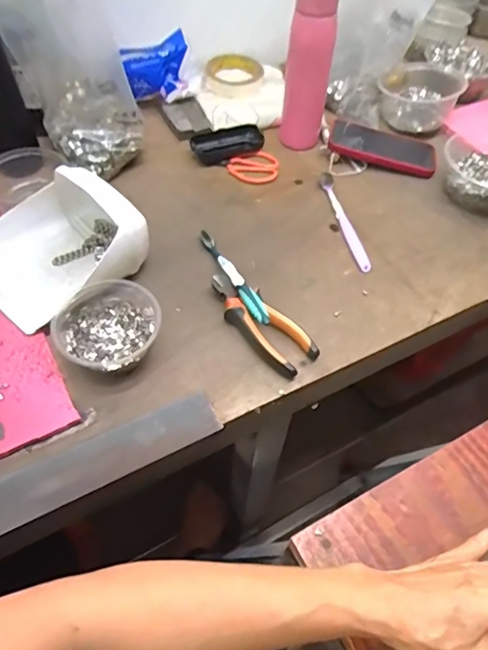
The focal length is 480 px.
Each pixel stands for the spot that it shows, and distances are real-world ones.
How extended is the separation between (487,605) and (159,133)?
707 millimetres

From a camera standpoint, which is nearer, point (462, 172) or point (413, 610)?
point (413, 610)

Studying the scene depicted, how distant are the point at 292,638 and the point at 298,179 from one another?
0.580 meters

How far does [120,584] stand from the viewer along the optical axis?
321 millimetres

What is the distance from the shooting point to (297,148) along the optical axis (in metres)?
0.756

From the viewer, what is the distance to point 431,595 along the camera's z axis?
32.1cm

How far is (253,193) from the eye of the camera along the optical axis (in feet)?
2.280

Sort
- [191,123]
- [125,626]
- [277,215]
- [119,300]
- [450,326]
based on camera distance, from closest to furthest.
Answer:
[125,626] < [119,300] < [450,326] < [277,215] < [191,123]

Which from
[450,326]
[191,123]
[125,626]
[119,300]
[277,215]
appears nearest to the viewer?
[125,626]

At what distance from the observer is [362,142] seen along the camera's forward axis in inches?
32.54

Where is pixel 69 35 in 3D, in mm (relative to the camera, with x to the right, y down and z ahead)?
(-224, -372, 632)

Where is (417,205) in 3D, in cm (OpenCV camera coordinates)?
(24.9, -17.2, 69.5)

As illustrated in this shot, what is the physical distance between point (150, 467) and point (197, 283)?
0.225 m

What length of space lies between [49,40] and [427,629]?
735 millimetres

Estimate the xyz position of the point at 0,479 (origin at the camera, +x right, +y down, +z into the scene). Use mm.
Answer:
(-224, 142, 443)

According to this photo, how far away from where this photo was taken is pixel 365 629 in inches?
12.39

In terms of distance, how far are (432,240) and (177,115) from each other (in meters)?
0.427

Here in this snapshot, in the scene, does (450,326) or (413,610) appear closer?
(413,610)

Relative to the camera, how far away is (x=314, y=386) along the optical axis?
20.91 inches

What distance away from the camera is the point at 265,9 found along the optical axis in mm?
848

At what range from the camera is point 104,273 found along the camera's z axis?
538 millimetres

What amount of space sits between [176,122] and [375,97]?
0.332 m
